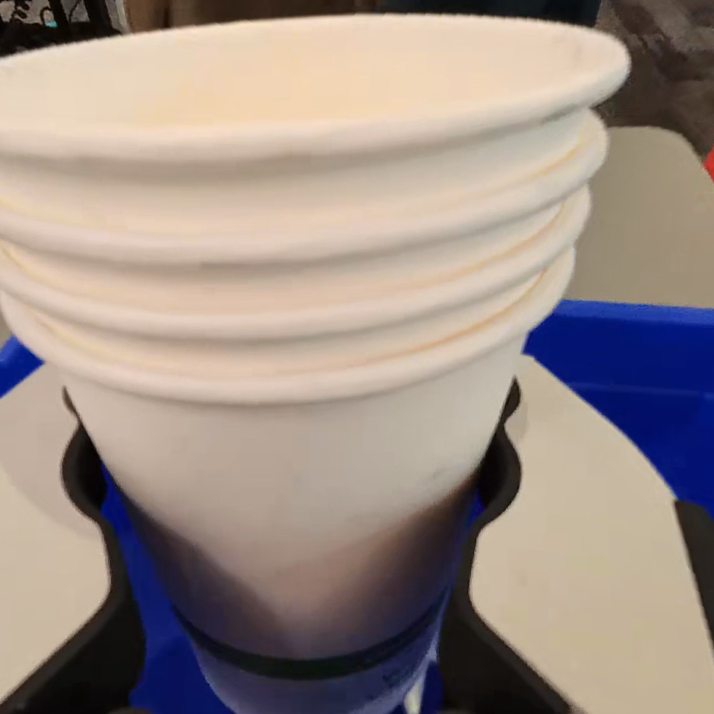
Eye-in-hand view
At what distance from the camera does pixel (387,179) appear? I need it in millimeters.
56 mm

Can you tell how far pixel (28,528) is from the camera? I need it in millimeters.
75 mm

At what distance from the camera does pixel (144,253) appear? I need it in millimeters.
55 mm

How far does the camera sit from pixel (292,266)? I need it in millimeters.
58 mm

